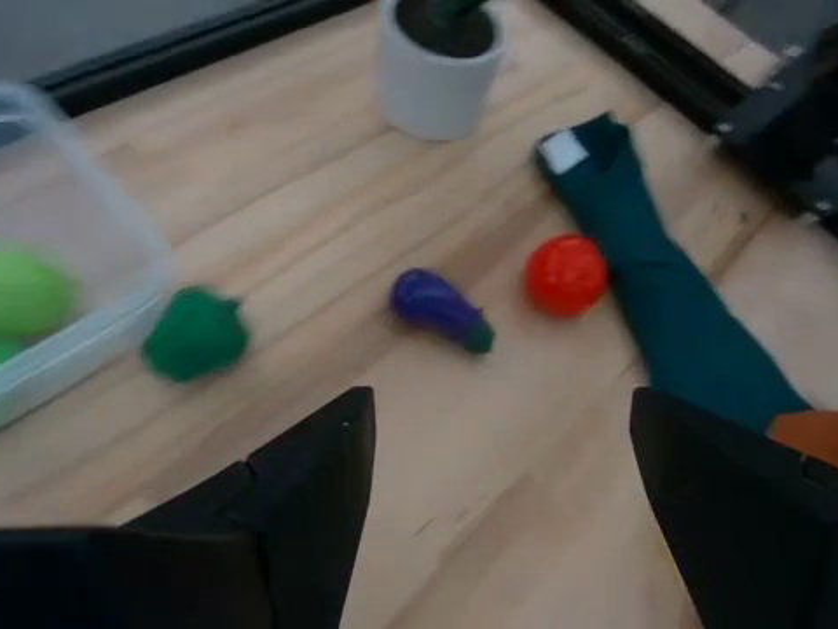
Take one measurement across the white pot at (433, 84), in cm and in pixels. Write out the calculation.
Real size ≈ 8.9 cm
Edges: (379, 70), (496, 70)
Apparent size = 496 - 379 = 117 px
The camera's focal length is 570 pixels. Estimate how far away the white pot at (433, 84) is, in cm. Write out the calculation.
Distance from the camera = focal length · real size / apparent size = 570 · 8.9 / 117 = 43.4 cm
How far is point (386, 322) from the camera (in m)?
0.373
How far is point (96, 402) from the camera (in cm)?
31.1
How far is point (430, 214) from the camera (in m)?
0.424
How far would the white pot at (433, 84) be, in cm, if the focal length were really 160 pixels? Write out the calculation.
Distance from the camera = focal length · real size / apparent size = 160 · 8.9 / 117 = 12.2 cm
